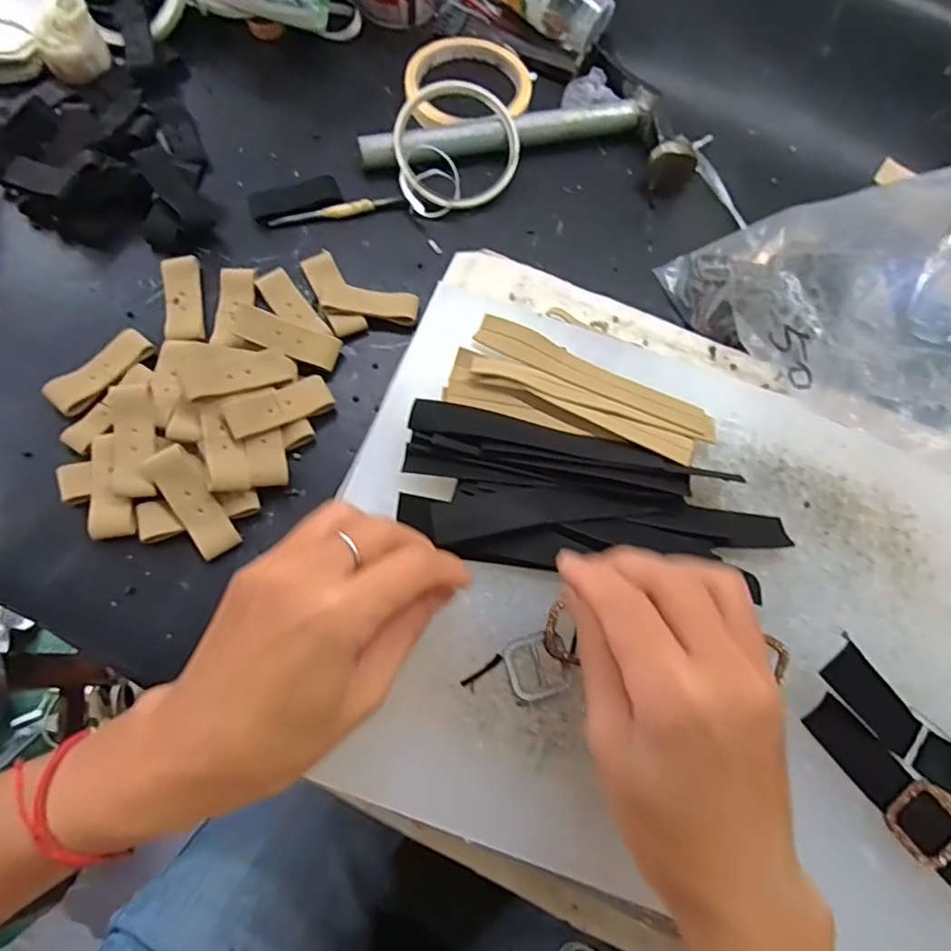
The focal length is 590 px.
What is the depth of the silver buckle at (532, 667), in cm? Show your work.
Edge pixels: (525, 635), (548, 698)
True size ≈ 3.0 cm
Apparent size = √((548 - 525)² + (698 - 635)²) = 67 px
Distance = focal length × true size / apparent size = 590 × 3.0 / 67 = 26.4 cm
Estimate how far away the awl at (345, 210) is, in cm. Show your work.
Edge pixels: (266, 226), (403, 200)
True size ≈ 9.5 cm
Apparent size = √((403 - 266)² + (226 - 200)²) = 139 px
Distance = focal length × true size / apparent size = 590 × 9.5 / 139 = 40.3 cm
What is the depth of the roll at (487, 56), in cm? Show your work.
Edge pixels: (403, 82), (533, 82)
True size ≈ 9.8 cm
Apparent size = 533 - 403 = 130 px
Distance = focal length × true size / apparent size = 590 × 9.8 / 130 = 44.5 cm
